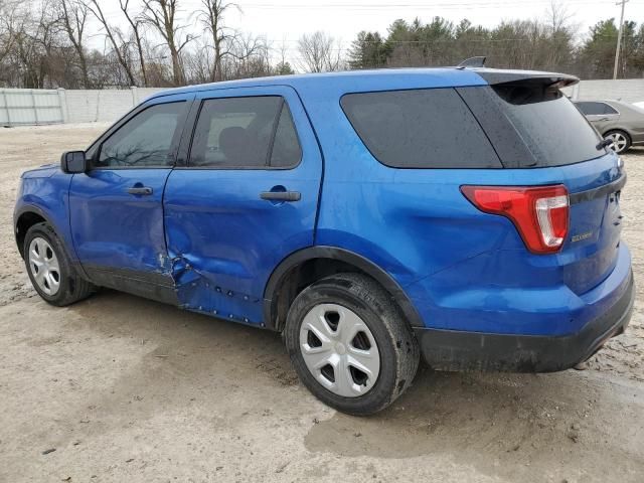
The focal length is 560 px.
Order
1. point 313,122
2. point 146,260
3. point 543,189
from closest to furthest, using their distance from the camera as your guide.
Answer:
1. point 543,189
2. point 313,122
3. point 146,260

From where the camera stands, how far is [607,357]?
3607 mm

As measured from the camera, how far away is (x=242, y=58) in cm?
4819

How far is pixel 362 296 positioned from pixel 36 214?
326 cm

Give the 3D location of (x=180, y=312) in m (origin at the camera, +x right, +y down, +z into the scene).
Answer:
(-1.16, 0.58, 4.55)

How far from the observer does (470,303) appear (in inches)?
98.3

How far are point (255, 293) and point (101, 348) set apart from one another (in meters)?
1.42

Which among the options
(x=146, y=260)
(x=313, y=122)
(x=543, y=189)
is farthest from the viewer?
(x=146, y=260)

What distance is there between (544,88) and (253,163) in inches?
63.3

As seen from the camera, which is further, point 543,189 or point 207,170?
point 207,170

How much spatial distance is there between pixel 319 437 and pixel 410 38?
204ft

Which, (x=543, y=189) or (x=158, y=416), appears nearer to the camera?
(x=543, y=189)

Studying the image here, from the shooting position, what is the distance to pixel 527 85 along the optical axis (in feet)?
8.71

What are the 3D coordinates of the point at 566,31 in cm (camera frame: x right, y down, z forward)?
(2316, -1991, 5272)

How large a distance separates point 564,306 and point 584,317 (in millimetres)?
154

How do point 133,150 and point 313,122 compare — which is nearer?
point 313,122

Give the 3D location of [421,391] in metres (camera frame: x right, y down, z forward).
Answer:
(0.58, 0.88, 3.26)

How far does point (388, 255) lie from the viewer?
263 cm

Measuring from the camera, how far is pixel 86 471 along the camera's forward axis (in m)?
2.62

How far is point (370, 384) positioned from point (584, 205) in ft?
4.38

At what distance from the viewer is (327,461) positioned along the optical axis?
8.68 feet

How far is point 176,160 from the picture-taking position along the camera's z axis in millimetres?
3604

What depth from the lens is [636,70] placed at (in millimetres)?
56406
